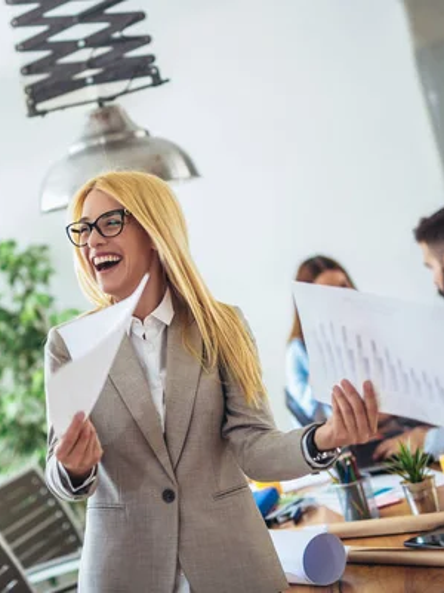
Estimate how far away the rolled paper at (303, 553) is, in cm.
185.1
